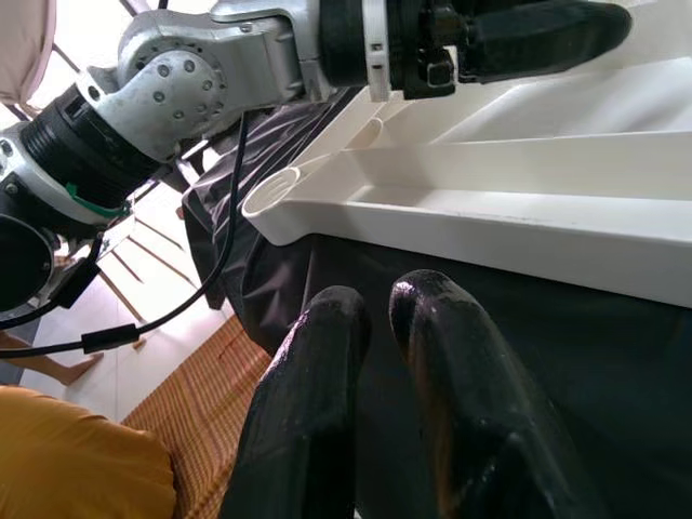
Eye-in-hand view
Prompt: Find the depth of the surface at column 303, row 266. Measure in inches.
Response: 12.1

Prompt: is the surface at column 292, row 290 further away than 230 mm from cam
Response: Yep

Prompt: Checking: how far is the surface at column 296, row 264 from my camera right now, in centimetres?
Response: 31.5

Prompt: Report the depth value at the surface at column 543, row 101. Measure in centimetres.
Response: 28.4

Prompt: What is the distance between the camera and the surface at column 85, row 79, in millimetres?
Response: 198

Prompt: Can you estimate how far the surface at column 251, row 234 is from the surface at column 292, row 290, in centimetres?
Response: 11.2

